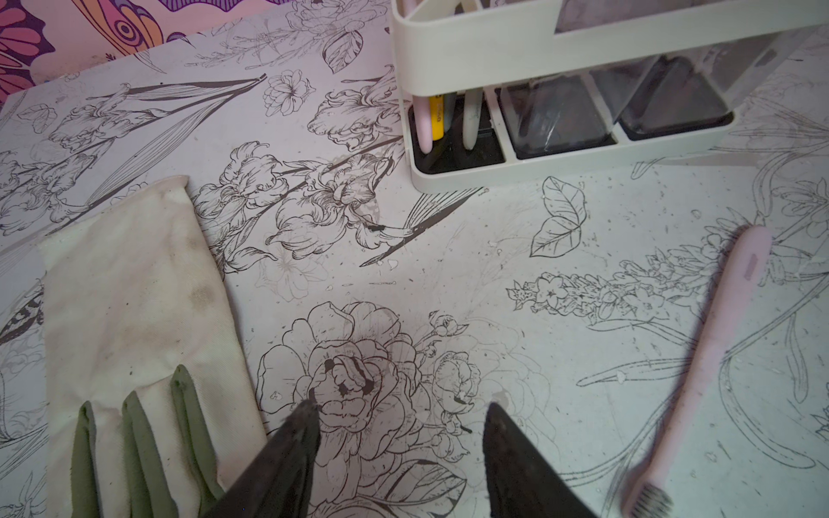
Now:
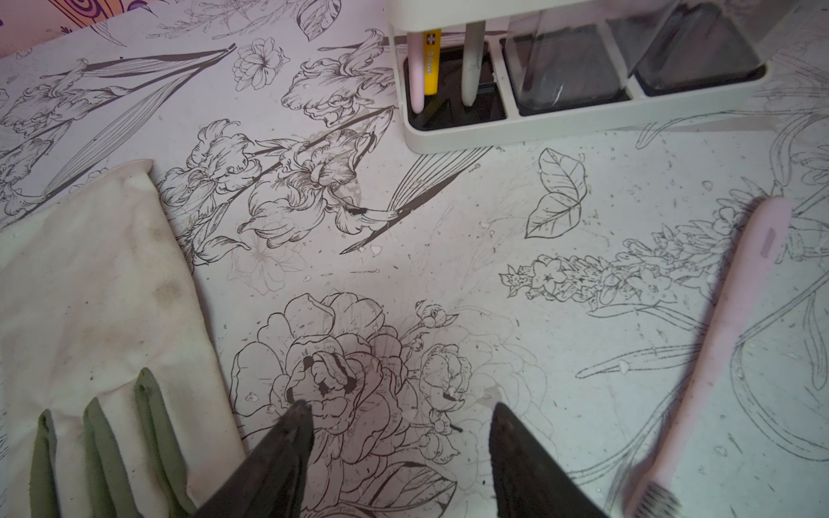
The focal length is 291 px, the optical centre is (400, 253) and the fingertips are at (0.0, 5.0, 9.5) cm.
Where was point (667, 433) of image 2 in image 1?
[661, 438]
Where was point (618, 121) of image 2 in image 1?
[606, 163]
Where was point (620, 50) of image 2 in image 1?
[604, 100]
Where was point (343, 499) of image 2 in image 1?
[360, 493]
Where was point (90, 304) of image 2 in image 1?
[130, 305]
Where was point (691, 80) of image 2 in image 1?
[669, 126]
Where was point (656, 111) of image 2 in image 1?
[641, 153]
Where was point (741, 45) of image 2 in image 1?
[711, 95]
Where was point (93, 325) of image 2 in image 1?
[132, 325]
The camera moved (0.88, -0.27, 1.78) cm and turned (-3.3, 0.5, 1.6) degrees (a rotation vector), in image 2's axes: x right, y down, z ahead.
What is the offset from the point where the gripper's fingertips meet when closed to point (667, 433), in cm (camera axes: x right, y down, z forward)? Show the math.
Match in image 1: (661, 438)
Lens distortion: small
Corrected for the turn = (661, 438) rotated by (3.3, -0.5, -1.6) degrees = (653, 407)
Shift in y = 407 - 433 = -26 px
Pixels from centre = 407 - 253 = 154 px
Depth = (focal length * move down - pixels from centre * move ahead) / shift = (291 * (-0.27) - 154 * 1.78) / (-26) = (-78.57 - 274.12) / (-26) = -352.69 / (-26) = 13.6 cm
Right of the camera ~ 12.5 cm
Down from the camera ~ 7.9 cm
From the fingertips = (right, down, depth) - fingertips = (12.5, 7.9, 13.6) - (0.0, 5.0, 9.5) = (12.5, 2.9, 4.1) cm
Between the fingers? no
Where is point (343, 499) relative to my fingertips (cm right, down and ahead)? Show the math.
Match in image 1: (360, 493)
Lens distortion: small
Corrected for the turn = (360, 493) rotated by (3.3, -0.5, -1.6) degrees = (365, 467)
Shift in y = 467 - 499 = -32 px
Pixels from centre = 467 - 253 = 214 px
Depth = (focal length * move down - pixels from centre * move ahead) / shift = (291 * (-0.27) - 214 * 1.78) / (-32) = (-78.57 - 380.92) / (-32) = -459.49 / (-32) = 14.4 cm
Right of the camera ~ -2.8 cm
Down from the camera ~ 11.4 cm
From the fingertips = (right, down, depth) - fingertips = (-2.8, 11.4, 14.4) - (0.0, 5.0, 9.5) = (-2.8, 6.4, 4.9) cm
Between the fingers? no
